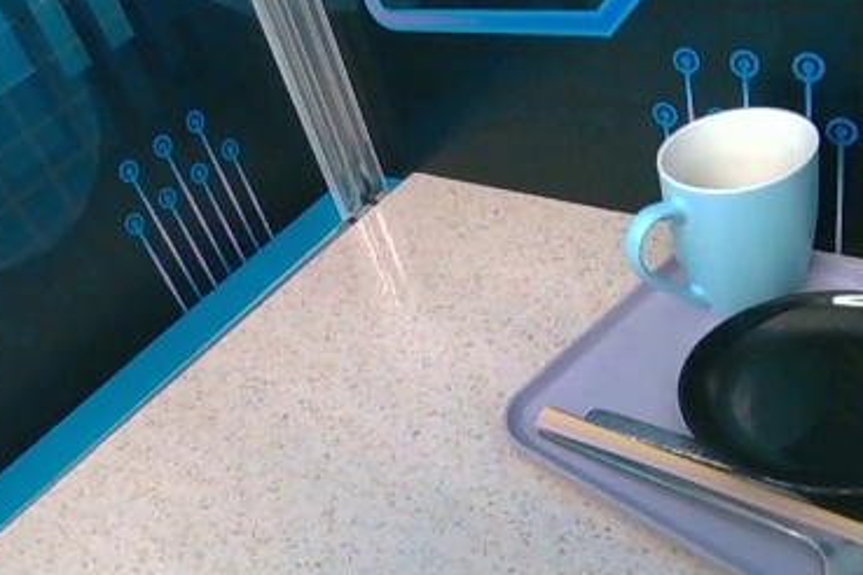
Does moving the lavender tray at 616,370 to the image centre require decreasing its x-coordinate?
A. yes B. no
=> A.
Turning the camera which way, left or right, would fail to move the black plate at 840,389 toward the centre of the frame?
A. left B. right
=> A.
